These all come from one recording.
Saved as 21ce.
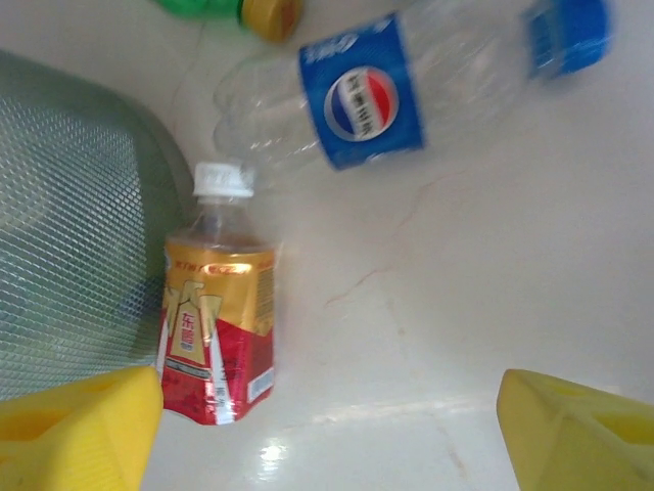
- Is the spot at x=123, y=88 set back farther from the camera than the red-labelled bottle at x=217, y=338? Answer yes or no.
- Yes.
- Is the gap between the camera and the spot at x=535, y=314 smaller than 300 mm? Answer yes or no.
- Yes.
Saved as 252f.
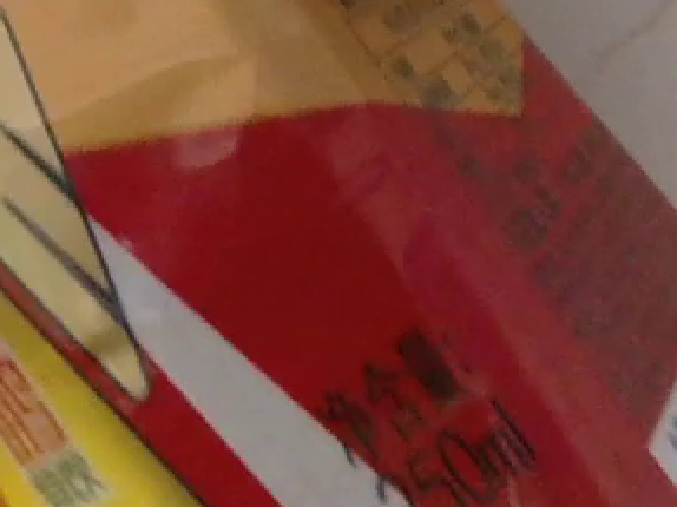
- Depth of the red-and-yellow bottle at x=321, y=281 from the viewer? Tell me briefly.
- 63 mm from the camera.
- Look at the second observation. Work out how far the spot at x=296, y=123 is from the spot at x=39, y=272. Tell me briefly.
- I'd say 20 mm.
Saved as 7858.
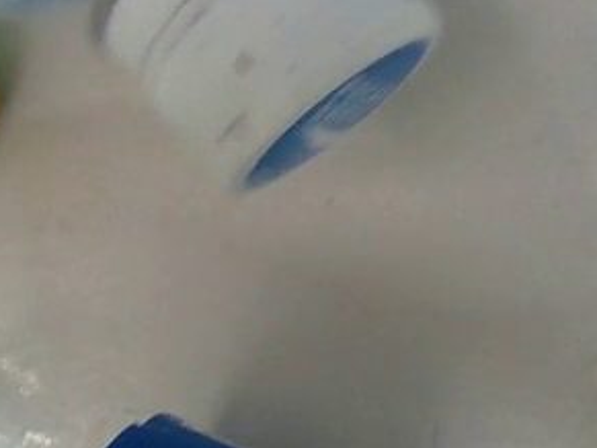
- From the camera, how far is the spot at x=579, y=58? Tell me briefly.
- The spot at x=579, y=58 sits about 107 mm away.
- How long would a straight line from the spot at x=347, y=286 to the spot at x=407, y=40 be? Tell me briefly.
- That's roughly 53 mm.
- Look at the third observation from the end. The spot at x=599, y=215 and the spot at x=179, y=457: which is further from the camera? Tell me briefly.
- My answer is the spot at x=179, y=457.
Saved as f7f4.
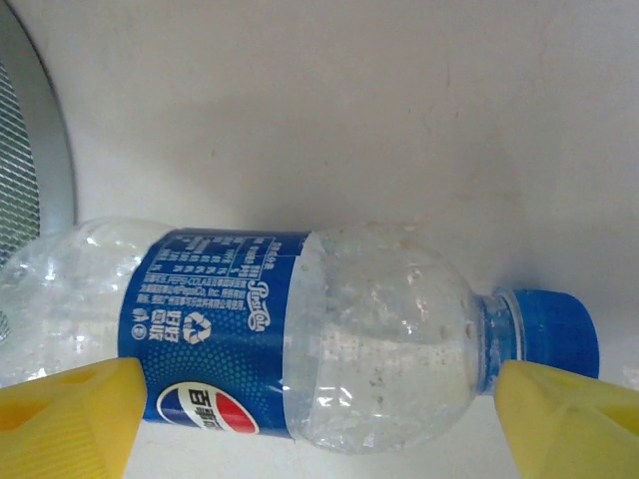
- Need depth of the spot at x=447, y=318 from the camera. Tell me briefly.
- Its depth is about 95 mm.
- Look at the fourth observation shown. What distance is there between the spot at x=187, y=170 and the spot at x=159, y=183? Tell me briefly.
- They're about 17 mm apart.
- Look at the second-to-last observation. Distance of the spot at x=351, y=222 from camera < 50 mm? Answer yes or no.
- No.
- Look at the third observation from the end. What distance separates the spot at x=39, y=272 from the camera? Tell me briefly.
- Around 64 mm.
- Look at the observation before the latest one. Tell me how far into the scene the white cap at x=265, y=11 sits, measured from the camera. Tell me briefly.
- 80 mm from the camera.
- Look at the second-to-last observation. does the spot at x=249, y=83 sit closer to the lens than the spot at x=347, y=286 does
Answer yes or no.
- Yes.
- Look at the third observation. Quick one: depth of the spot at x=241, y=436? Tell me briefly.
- Around 139 mm.
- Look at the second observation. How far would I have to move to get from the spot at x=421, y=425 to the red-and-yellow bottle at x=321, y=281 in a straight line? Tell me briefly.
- About 12 mm, straight-line.
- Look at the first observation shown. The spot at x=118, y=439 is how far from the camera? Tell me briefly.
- Depth: 77 mm.
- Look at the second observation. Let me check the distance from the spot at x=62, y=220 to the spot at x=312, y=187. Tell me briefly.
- The distance is about 17 mm.
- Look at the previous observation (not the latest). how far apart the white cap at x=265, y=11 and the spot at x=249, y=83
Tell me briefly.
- Approximately 7 mm.
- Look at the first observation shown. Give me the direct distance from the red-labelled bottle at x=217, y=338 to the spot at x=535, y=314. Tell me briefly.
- Looks like 154 mm.
